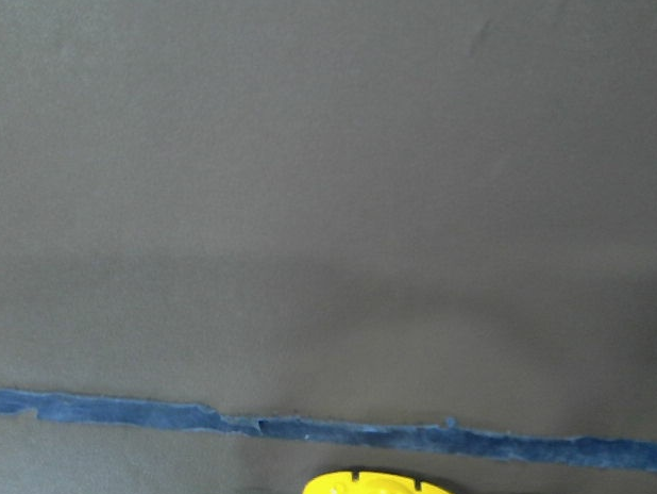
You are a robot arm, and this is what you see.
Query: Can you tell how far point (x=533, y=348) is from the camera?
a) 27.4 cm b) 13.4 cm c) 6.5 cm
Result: b)
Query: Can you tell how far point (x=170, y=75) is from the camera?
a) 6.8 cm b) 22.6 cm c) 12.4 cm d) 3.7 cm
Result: c)
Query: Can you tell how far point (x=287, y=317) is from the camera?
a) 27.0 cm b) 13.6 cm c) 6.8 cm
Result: b)
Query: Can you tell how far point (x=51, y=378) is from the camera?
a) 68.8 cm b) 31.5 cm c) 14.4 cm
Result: c)
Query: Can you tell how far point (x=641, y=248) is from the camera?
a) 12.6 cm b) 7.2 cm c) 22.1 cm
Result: a)
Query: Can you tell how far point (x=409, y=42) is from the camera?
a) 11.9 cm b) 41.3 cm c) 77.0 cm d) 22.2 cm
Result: a)
